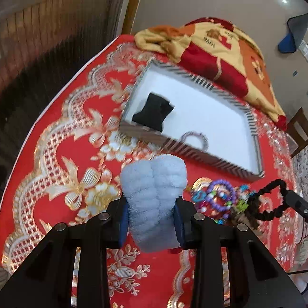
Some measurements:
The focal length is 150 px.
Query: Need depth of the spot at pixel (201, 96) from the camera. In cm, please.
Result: 35.7cm
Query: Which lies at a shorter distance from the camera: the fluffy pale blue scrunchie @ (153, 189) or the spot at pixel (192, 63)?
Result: the fluffy pale blue scrunchie @ (153, 189)
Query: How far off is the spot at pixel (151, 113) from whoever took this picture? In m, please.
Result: 0.217m
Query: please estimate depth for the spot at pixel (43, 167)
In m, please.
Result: 0.177m
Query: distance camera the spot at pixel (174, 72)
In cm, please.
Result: 33.7cm
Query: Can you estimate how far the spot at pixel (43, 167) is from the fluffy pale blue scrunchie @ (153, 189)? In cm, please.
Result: 18.8cm
